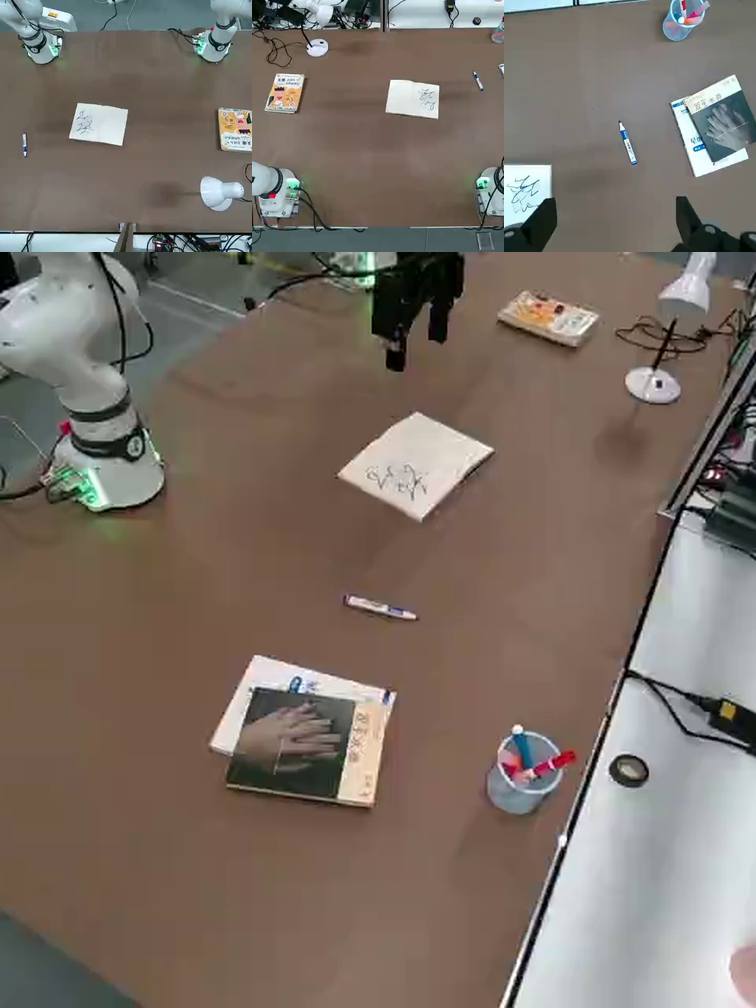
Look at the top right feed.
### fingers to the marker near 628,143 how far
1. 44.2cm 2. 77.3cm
1

